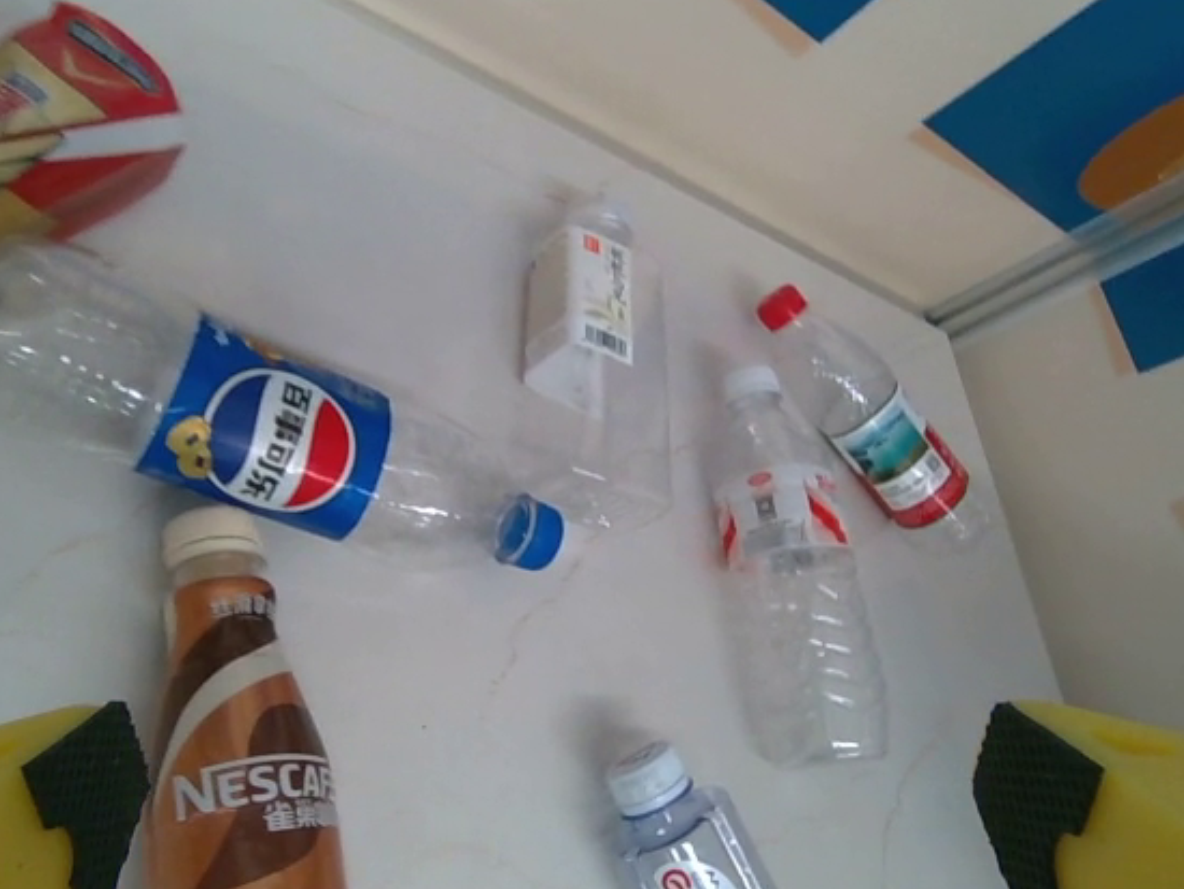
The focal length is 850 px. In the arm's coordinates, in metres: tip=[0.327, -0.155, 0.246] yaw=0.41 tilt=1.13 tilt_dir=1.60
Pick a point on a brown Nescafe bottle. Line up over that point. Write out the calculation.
Brown Nescafe bottle: at (244, 842)
Going straight down, the gripper lands at: (77, 871)
Gap right in the picture ≈ 0.027 m
Gap up in the picture ≈ 0.005 m
Picture right, in the arm's axes = (cos(yaw), sin(yaw)) = (cos(0.41), sin(0.41)) = (0.917, 0.399)
Picture up, in the arm's axes = (-sin(yaw), cos(yaw)) = (-0.399, 0.917)
Move = gap right · picture right + gap up · picture up = 0.027 · (0.917, 0.399) + 0.005 · (-0.399, 0.917) = (0.023, 0.015) m
Target = tip + move = (0.327, -0.155) + (0.023, 0.015) = (0.350, -0.140) m
Length of the move = √(0.023² + 0.015²) = 0.027 m
Lined up already (within 0.02 m)? 0.027 ≥ 0.02, so no
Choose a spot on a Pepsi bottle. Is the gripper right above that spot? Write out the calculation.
Pepsi bottle: at (67, 347)
Going straight down, the gripper lands at: (77, 871)
Gap right in the picture ≈ -0.050 m
Gap up in the picture ≈ 0.137 m
Picture right, in the arm's axes = (cos(yaw), sin(yaw)) = (cos(0.41), sin(0.41)) = (0.917, 0.399)
Picture up, in the arm's axes = (-sin(yaw), cos(yaw)) = (-0.399, 0.917)
Move = gap right · picture right + gap up · picture up = -0.050 · (0.917, 0.399) + 0.137 · (-0.399, 0.917) = (-0.101, 0.106) m
Target = tip + move = (0.327, -0.155) + (-0.101, 0.106) = (0.226, -0.049) m
Length of the move = √((-0.101)² + 0.106²) = 0.146 m
Lined up (within 0.02 m)? 0.146 ≥ 0.02, so no
